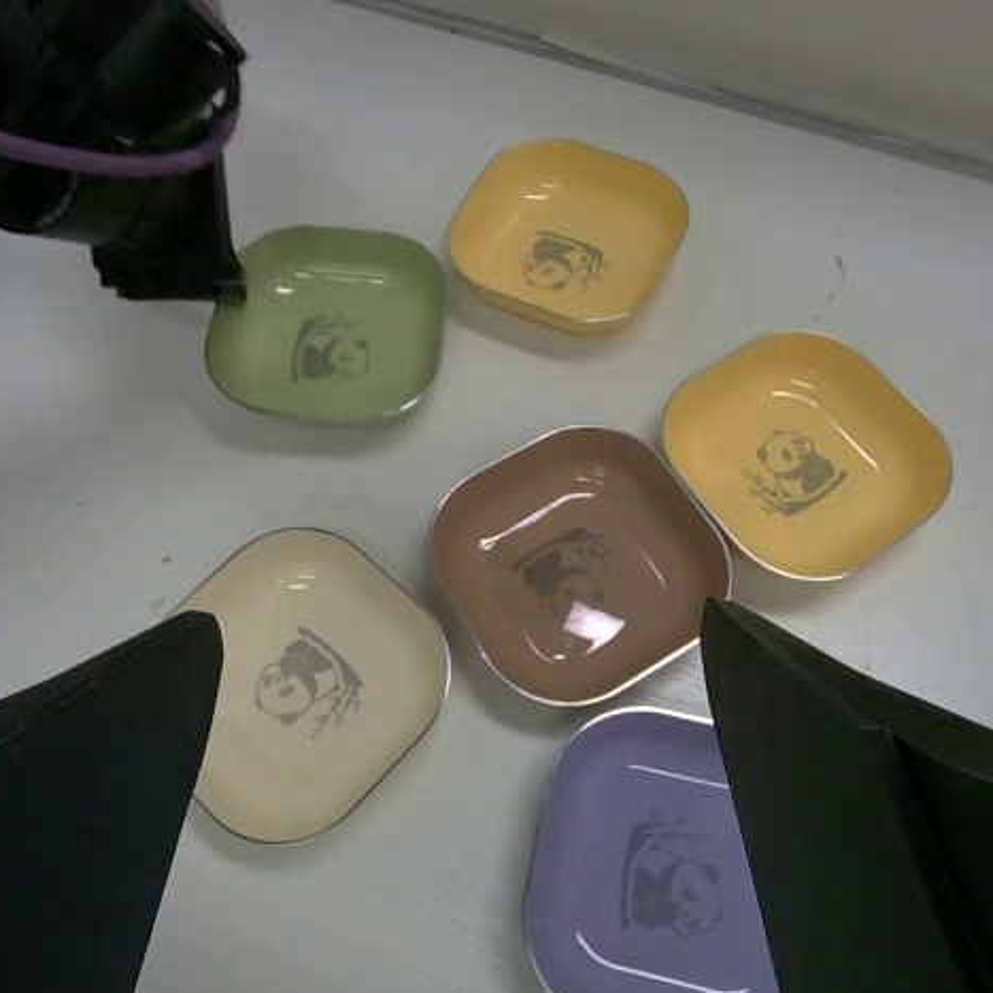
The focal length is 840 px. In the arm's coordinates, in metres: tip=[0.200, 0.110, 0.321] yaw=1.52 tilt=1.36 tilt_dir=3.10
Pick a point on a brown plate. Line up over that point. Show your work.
Brown plate: at (577, 558)
Going straight down, the gripper lands at: (498, 836)
Error right in the picture ≈ 0.047 m
Error up in the picture ≈ 0.148 m
Picture right, in the arm's axes = (cos(yaw), sin(yaw)) = (cos(1.52), sin(1.52)) = (0.051, 0.999)
Picture up, in the arm's axes = (-sin(yaw), cos(yaw)) = (-0.999, 0.051)
Move = error right * picture right + error up * picture up = 0.047 * (0.051, 0.999) + 0.148 * (-0.999, 0.051) = (-0.145, 0.055) m
Goal = tip + move = (0.200, 0.110) + (-0.145, 0.055) = (0.055, 0.165) m
Length of the move = sqrt((-0.145)^2 + 0.055^2) = 0.155 m
Lined up before moving (within 0.02 m)? 0.155 >= 0.02, so no
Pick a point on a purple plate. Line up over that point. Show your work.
Purple plate: at (643, 923)
Going straight down, the gripper lands at: (498, 836)
Error right in the picture ≈ 0.068 m
Error up in the picture ≈ -0.041 m
Picture right, in the arm's axes = (cos(yaw), sin(yaw)) = (cos(1.52), sin(1.52)) = (0.051, 0.999)
Picture up, in the arm's axes = (-sin(yaw), cos(yaw)) = (-0.999, 0.051)
Move = error right * picture right + error up * picture up = 0.068 * (0.051, 0.999) + (-0.041) * (-0.999, 0.051) = (0.044, 0.066) m
Goal = tip + move = (0.200, 0.110) + (0.044, 0.066) = (0.244, 0.176) m
Length of the move = sqrt(0.044^2 + 0.066^2) = 0.079 m
Lined up before moving (within 0.02 m)? 0.079 >= 0.02, so no
